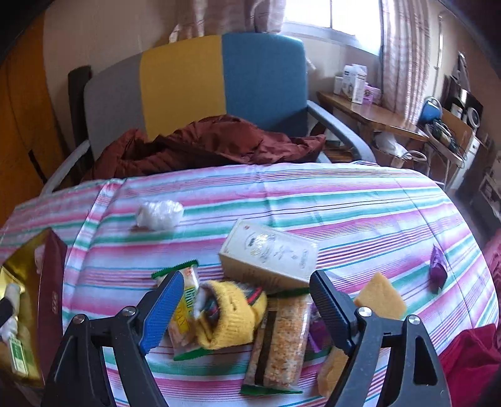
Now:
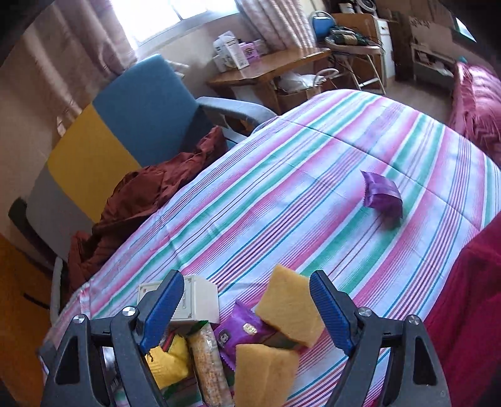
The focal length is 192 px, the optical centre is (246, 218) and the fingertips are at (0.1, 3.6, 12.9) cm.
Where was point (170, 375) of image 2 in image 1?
[244, 333]
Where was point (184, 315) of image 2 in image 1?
[301, 274]
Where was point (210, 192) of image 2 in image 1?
[319, 184]
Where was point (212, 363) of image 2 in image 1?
[304, 335]
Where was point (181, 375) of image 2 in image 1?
[249, 339]
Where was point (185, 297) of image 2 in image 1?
[307, 258]
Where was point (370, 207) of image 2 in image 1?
[430, 270]
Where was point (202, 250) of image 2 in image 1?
[301, 226]
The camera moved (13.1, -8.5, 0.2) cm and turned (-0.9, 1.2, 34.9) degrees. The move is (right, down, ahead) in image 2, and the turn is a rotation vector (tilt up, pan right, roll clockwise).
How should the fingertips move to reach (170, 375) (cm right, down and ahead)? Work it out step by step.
In image 1: (244, 333)
Lens distortion: too large to triangulate
Estimated depth ≈ 14.1 cm
Right of the camera ≈ -8.1 cm
Down from the camera ≈ 16.7 cm
Offset = (right, down, depth) − fingertips = (-8.1, 16.7, 14.1) − (0.1, 3.6, 12.9) = (-8.2, 13.1, 1.2) cm
Between the fingers? no
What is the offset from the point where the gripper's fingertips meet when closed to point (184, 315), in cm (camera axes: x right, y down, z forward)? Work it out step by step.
In image 1: (301, 274)
Lens distortion: too large to triangulate
Estimated depth ≈ 17.2 cm
Right of the camera ≈ -6.3 cm
Down from the camera ≈ 9.9 cm
Offset = (right, down, depth) − fingertips = (-6.3, 9.9, 17.2) − (0.1, 3.6, 12.9) = (-6.4, 6.3, 4.3) cm
Between the fingers? no
